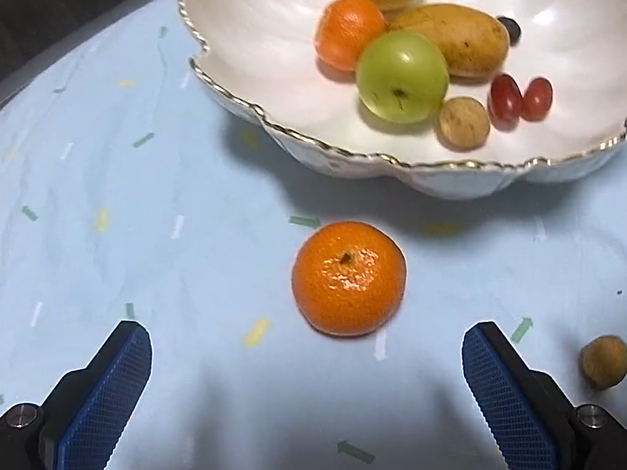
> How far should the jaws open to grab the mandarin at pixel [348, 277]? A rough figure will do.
Approximately 47 millimetres.
